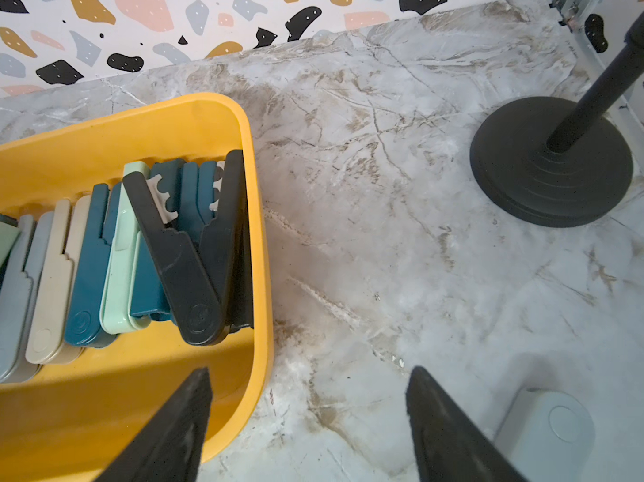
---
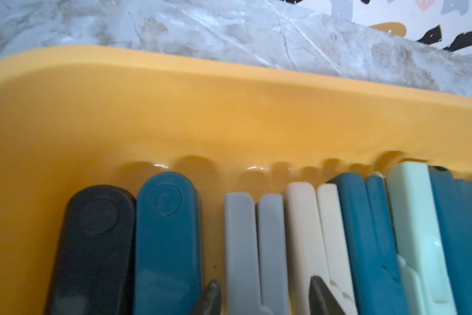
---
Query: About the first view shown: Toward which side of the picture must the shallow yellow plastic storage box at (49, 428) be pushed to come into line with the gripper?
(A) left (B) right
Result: B
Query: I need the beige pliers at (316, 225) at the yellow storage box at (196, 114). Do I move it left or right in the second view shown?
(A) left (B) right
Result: A
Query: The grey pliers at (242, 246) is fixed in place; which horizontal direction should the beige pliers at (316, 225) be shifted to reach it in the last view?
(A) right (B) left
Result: B
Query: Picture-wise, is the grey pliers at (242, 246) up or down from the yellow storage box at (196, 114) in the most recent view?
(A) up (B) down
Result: B
